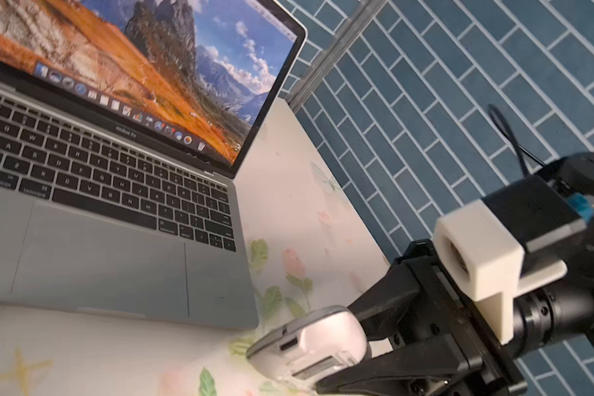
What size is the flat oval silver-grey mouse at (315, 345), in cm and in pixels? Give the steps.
Physical size ≈ 6.2 cm
Opposite edges: (263, 374), (359, 323)
Size in the image = √((359 - 263)² + (374 - 323)²) = 109 px
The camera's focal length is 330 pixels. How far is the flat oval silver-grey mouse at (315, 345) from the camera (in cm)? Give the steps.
Depth = focal length × physical size / size in the image = 330 × 6.2 / 109 = 18.8 cm
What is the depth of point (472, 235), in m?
0.152
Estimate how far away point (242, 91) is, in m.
0.414
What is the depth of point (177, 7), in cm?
34.0
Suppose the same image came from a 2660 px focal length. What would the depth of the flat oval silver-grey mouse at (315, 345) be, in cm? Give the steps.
Depth = focal length × physical size / size in the image = 2660 × 6.2 / 109 = 151.3 cm
